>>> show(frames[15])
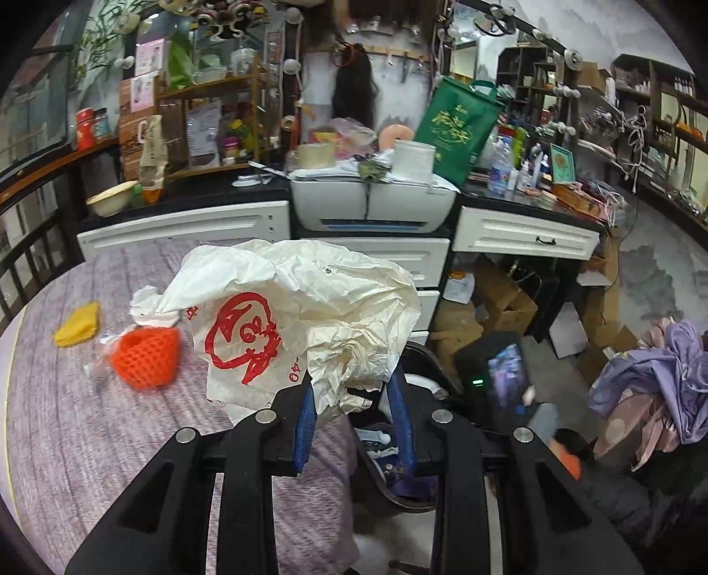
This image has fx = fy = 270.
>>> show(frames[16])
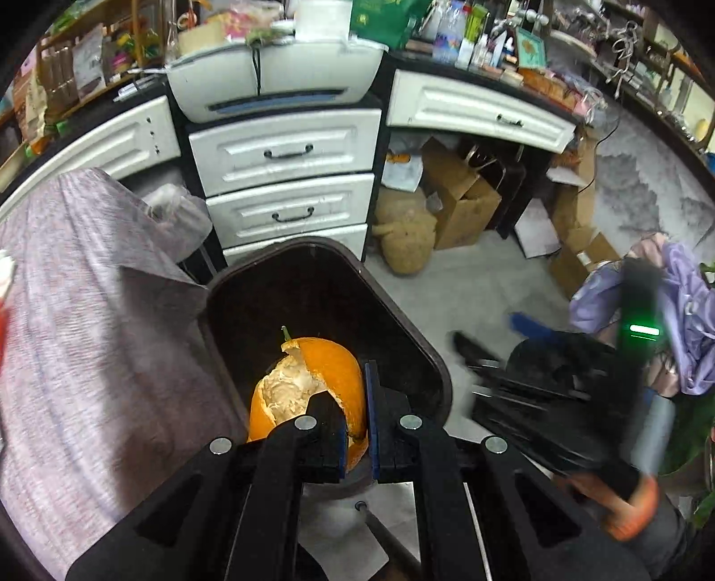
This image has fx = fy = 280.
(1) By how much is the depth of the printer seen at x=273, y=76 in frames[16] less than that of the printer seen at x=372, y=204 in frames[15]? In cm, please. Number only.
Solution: 26.5
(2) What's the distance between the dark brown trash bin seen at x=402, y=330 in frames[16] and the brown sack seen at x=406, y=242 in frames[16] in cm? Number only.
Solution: 61.5
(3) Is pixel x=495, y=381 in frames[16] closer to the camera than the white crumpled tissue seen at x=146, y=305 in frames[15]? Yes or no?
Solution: Yes
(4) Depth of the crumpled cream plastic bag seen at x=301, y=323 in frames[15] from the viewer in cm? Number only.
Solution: 10.1
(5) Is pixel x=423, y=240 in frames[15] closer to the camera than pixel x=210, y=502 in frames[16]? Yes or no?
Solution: No
